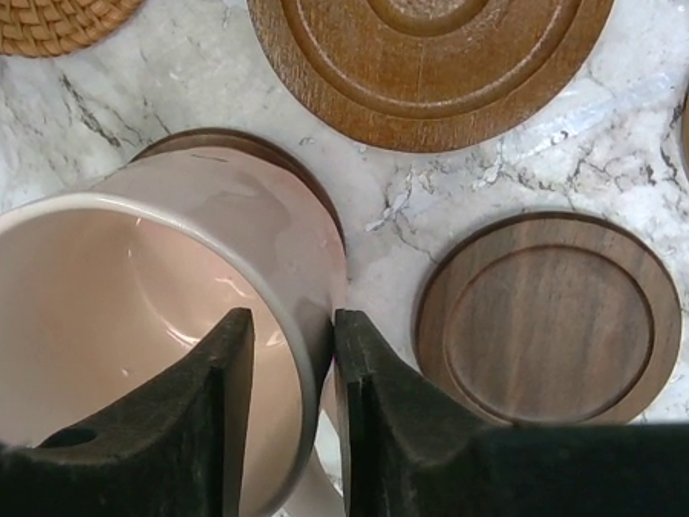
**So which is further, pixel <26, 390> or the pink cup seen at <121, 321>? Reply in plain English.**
Given pixel <26, 390> and the pink cup seen at <121, 321>, the farther one from the lens is the pink cup seen at <121, 321>.

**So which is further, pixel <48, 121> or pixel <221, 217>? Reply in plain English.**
Given pixel <48, 121> and pixel <221, 217>, the farther one from the lens is pixel <48, 121>.

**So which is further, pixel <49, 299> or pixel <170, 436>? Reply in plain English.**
Given pixel <49, 299> and pixel <170, 436>, the farther one from the lens is pixel <49, 299>.

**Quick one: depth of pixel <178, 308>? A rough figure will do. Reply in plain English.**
Pixel <178, 308> has a depth from the camera of 198 mm.

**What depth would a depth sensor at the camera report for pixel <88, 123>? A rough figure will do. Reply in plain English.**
From the lens, pixel <88, 123> is about 209 mm away.

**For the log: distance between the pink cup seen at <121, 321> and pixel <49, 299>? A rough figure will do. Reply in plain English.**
Straight-line distance, the pink cup seen at <121, 321> to pixel <49, 299>: 30 mm.

